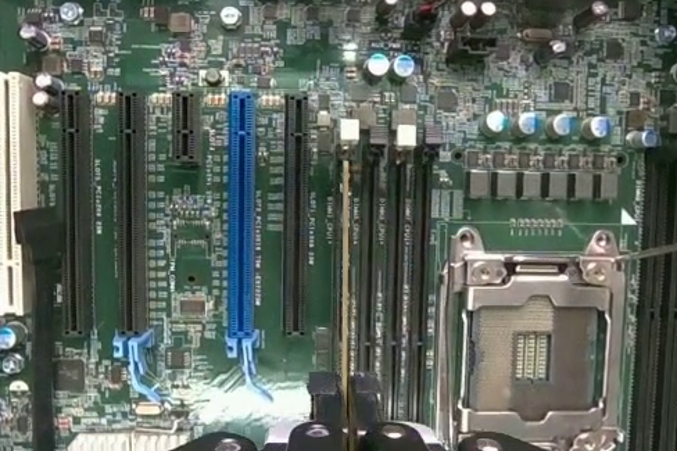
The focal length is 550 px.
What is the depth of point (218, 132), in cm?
20.8
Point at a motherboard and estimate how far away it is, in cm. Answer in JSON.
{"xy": [199, 231], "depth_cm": 21.0}
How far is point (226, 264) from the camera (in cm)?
21.1
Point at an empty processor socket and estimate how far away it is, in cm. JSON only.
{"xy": [530, 347], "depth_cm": 21.9}
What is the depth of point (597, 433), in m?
0.221
